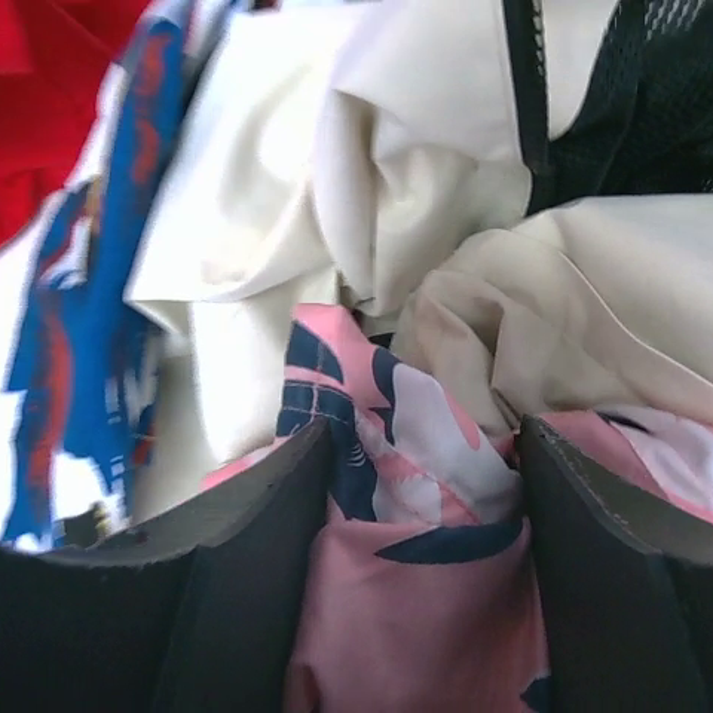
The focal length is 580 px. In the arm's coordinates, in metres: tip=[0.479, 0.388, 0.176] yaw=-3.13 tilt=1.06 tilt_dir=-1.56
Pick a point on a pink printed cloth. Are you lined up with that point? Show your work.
Pink printed cloth: at (421, 620)
Spot straight below the gripper: (428, 432)
Error right in the picture ~ 0.000 m
Error up in the picture ~ -0.038 m
Picture right, in the arm's axes = (cos(yaw), sin(yaw)) = (cos(-3.13), sin(-3.13)) = (-1.000, -0.012)
Picture up, in the arm's axes = (-sin(yaw), cos(yaw)) = (0.012, -1.000)
Move = error right * picture right + error up * picture up = 0.000 * (-1.000, -0.012) + (-0.038) * (0.012, -1.000) = (0.000, 0.038) m
New position = tip + move = (0.479, 0.388) + (0.000, 0.038) = (0.479, 0.426) m
Length of the move = sqrt(0.000**2 + 0.038**2) = 0.038 m
Lined up (within 0.02 m)? 0.038 >= 0.02, so no
